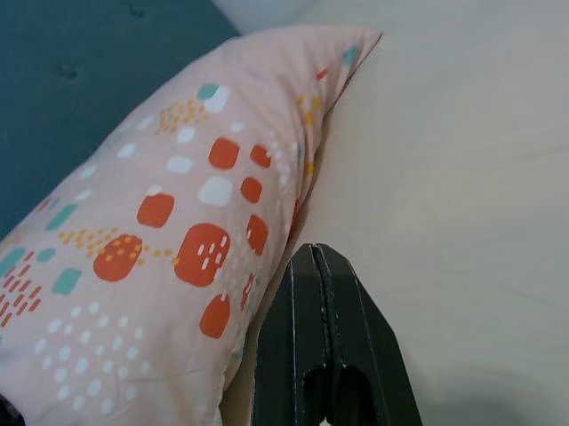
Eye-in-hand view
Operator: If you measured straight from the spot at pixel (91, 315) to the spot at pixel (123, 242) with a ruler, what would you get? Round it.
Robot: Around 6 centimetres.
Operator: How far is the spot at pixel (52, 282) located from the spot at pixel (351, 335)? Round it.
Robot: That's roughly 26 centimetres.
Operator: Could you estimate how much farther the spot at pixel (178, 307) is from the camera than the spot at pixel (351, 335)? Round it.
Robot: My estimate is 18 centimetres.
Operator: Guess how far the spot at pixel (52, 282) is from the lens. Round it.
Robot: I'd say 25 centimetres.
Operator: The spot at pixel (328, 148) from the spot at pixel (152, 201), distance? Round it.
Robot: ~23 centimetres
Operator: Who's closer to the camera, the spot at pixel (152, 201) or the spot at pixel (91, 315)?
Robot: The spot at pixel (91, 315) is closest.
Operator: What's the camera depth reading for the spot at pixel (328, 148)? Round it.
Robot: 44 centimetres or so.
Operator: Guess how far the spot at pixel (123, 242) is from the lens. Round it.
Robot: The depth is 27 centimetres.
